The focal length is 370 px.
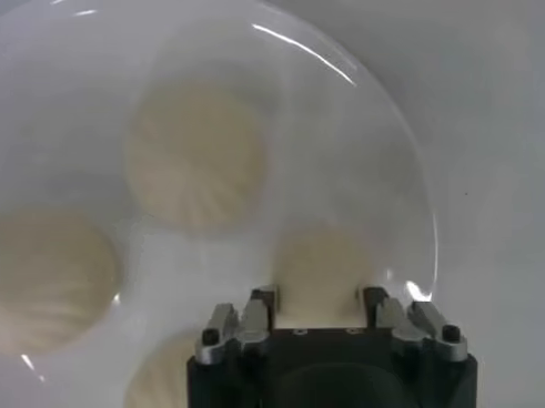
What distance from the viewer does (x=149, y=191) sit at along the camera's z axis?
25.3cm

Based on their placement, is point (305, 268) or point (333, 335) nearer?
point (333, 335)

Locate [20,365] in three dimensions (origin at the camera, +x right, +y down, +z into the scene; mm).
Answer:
(-168, 108, 254)

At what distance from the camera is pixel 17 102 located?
0.809 ft

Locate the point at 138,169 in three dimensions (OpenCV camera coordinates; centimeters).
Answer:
(-8.9, -2.3, 25.2)

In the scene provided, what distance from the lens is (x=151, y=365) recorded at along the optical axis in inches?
10.13

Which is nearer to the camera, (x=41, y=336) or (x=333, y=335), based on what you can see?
(x=333, y=335)

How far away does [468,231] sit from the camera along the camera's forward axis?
25.4 centimetres

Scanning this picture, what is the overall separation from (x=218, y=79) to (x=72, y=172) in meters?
0.12

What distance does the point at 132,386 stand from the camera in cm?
25.7

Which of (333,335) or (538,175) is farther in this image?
(538,175)

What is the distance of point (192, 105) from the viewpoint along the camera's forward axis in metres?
0.25

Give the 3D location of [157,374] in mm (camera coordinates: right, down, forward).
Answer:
(-80, 118, 257)

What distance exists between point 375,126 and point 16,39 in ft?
0.79

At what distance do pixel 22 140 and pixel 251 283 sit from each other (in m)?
0.18

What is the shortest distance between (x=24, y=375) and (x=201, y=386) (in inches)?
7.07

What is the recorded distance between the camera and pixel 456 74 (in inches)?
9.58

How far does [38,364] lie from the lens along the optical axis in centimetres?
25.5

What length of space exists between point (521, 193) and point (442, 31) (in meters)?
0.13

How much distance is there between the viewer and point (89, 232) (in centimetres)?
25.4

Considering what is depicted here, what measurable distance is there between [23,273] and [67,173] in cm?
7.0
